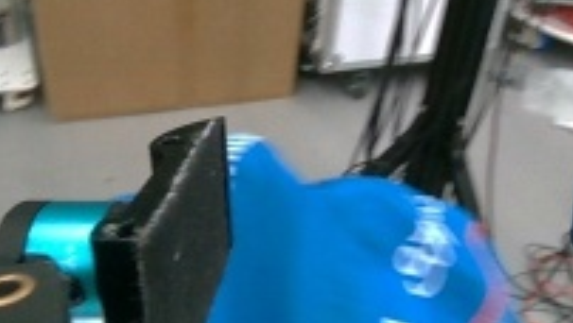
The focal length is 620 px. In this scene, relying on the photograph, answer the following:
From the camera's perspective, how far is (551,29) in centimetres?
248.8

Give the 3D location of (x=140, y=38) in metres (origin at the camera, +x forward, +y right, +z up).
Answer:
(1.729, -0.398, 0.342)

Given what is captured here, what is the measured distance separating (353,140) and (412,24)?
0.735m

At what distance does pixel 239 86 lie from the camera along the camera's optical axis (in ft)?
6.329

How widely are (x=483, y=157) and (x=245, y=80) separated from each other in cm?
78.0

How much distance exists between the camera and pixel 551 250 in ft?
5.016

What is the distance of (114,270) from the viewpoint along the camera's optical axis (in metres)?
0.069

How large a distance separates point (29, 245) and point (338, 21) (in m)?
1.852

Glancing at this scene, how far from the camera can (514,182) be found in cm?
178.6

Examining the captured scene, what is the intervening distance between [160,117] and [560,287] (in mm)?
1192

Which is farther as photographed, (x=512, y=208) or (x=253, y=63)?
(x=253, y=63)

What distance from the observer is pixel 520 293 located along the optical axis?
140.5 cm

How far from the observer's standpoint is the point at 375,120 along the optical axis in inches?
46.07

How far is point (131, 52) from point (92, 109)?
0.204 metres

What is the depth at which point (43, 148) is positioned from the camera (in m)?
1.693

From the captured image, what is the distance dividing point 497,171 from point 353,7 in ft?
2.189

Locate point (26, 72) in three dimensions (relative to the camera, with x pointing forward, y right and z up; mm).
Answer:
(1845, -746, 261)

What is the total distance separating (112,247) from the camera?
0.069 m

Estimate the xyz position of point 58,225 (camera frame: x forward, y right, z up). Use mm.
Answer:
(75, -27, -7)
